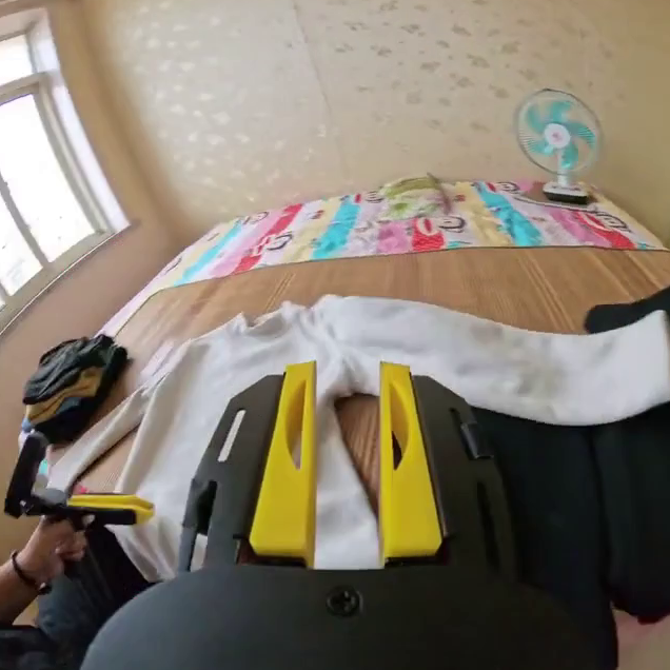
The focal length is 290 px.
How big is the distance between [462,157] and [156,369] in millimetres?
1509

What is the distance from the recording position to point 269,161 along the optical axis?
1455 mm

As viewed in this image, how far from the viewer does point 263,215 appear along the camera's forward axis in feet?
5.179

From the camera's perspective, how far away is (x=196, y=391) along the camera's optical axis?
535 mm

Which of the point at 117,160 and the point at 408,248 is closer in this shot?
the point at 408,248

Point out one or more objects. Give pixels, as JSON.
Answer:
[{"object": "fan", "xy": [556, 137]}]

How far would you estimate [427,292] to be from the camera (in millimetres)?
645

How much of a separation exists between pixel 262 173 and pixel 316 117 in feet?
1.395

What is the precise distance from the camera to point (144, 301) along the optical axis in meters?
1.116

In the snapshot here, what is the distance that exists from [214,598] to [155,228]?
221.0cm

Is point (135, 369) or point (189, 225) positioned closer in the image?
point (135, 369)

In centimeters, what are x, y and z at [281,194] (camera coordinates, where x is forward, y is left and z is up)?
(156.1, 29.5, 79.3)

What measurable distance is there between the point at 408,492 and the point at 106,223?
2210 millimetres

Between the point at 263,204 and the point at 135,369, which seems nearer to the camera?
the point at 135,369

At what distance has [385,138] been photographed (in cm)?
126.0

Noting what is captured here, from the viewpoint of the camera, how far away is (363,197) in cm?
137.1

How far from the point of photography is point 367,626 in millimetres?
34

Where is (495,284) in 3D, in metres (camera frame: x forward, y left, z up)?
(0.610, -0.362, 0.121)
